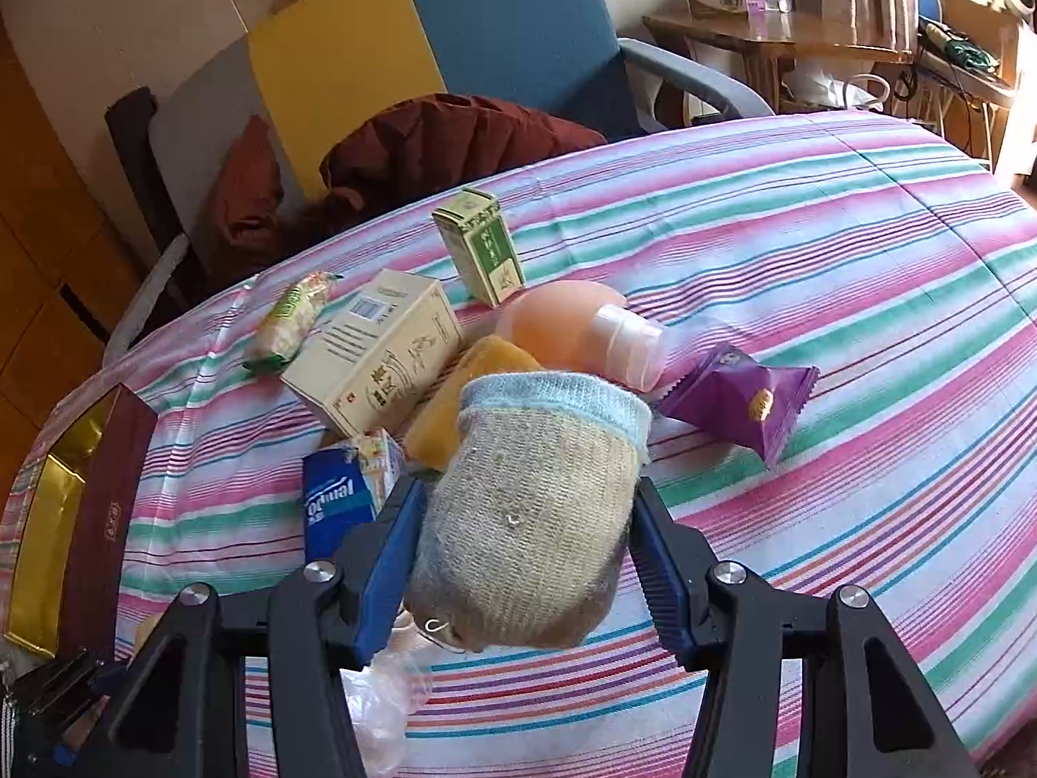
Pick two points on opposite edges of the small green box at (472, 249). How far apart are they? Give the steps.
True size: about 3.9 cm
Edge pixels: (452, 259), (509, 233)
Size in pixels = sqrt((509 - 452)^2 + (259 - 233)^2) = 63 px
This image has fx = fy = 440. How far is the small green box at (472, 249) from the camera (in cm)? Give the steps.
Depth = focal length * true size / size in pixels = 440 * 3.9 / 63 = 27.2 cm
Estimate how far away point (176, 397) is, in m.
0.336
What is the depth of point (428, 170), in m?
0.536
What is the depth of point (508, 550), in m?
0.088
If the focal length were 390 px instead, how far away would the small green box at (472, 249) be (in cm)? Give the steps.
Depth = focal length * true size / size in pixels = 390 * 3.9 / 63 = 24.1 cm
